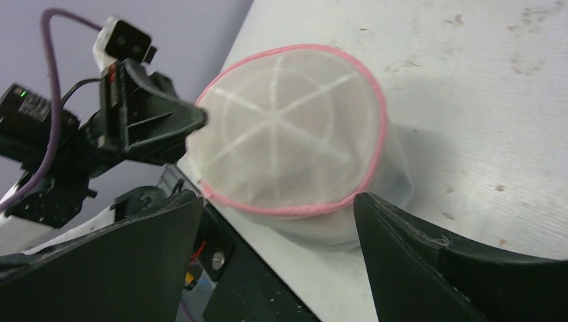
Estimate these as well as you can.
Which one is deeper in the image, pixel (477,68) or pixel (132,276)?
pixel (477,68)

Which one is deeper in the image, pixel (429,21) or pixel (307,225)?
pixel (429,21)

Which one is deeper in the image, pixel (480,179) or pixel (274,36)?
pixel (274,36)

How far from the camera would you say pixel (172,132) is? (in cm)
~25.7 cm

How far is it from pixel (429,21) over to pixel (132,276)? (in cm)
~38.1 cm

